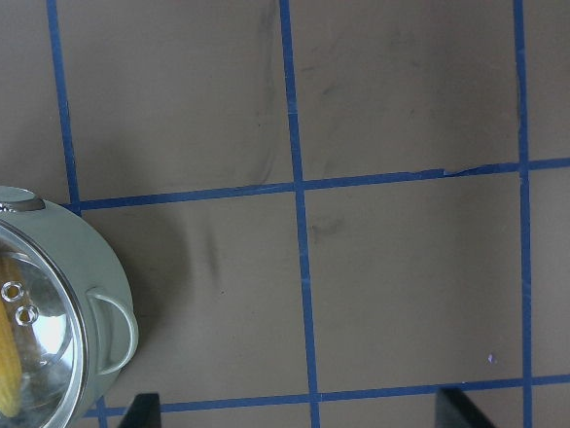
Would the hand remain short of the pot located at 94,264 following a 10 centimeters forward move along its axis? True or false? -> True
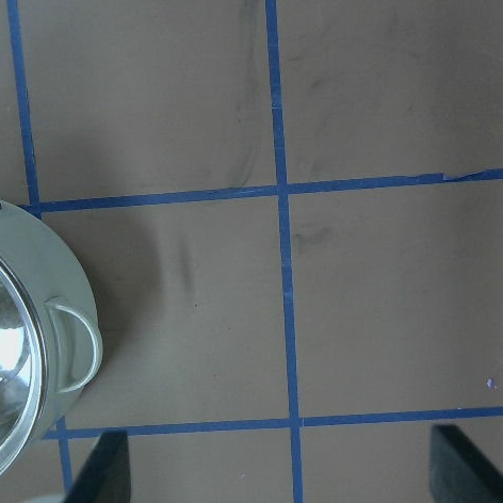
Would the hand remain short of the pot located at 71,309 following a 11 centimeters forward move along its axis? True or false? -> True
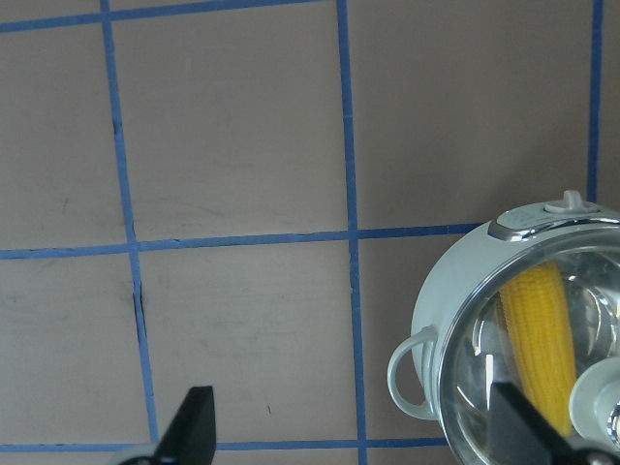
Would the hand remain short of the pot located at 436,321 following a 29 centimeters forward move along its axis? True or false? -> False
